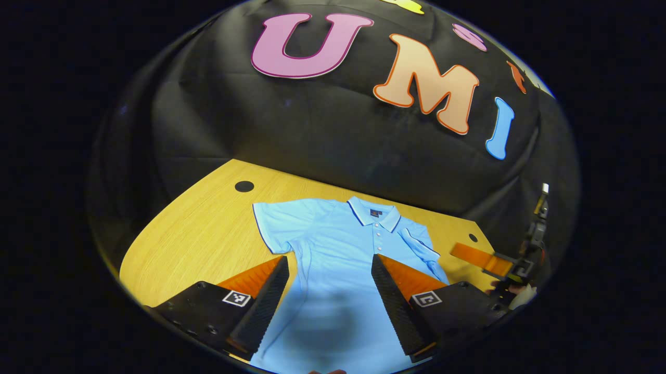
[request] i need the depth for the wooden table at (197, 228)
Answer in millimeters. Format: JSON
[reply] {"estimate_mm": 230}
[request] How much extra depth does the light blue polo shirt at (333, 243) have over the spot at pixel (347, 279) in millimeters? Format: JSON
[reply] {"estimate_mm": 66}
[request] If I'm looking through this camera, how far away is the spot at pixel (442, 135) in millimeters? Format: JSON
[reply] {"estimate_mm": 386}
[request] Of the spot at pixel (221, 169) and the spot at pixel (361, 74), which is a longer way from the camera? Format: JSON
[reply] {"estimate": "spot at pixel (221, 169)"}
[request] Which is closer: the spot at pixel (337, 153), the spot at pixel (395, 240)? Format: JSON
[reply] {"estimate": "spot at pixel (395, 240)"}
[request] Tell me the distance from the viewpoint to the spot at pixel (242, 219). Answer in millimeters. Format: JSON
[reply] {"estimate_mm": 294}
